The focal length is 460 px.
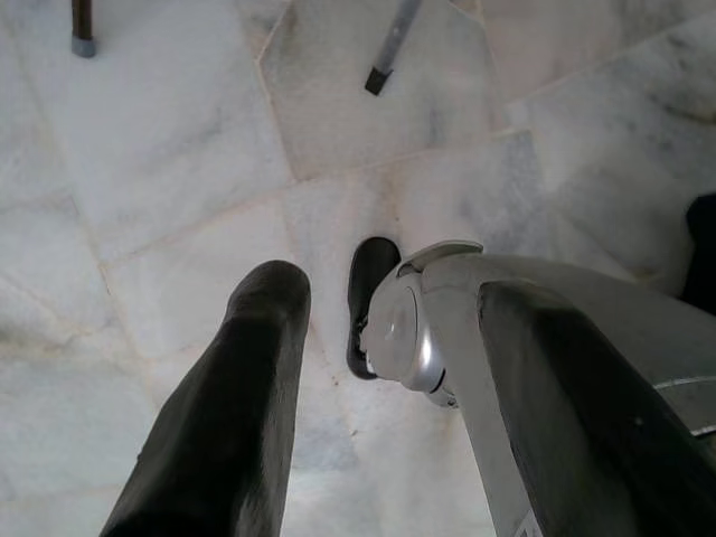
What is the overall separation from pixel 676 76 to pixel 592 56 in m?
0.13

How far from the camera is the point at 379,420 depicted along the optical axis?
0.65 m

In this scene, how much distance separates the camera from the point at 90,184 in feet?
2.00

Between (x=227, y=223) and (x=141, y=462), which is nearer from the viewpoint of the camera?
(x=141, y=462)

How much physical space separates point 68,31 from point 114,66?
70 millimetres

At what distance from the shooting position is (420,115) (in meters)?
0.62

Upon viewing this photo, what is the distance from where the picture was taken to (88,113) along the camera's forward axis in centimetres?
60.1

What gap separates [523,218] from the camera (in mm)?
642

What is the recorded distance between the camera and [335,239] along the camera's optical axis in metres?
0.63

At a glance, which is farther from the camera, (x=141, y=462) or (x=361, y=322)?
(x=361, y=322)

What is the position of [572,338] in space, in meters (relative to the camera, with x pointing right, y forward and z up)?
(0.033, 0.071, -0.011)

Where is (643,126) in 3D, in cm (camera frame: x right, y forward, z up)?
(40.2, 64.3, 20.4)

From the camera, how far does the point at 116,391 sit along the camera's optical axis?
634mm

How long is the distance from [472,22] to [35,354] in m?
0.75

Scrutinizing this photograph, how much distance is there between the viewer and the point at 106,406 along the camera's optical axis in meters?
0.64

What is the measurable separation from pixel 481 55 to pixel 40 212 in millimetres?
636

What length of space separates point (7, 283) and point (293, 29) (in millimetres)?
519

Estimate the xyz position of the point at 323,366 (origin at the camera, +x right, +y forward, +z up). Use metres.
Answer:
(-0.054, 0.644, -0.137)

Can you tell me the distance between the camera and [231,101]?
1.987 feet

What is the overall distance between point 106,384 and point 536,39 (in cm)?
76.5
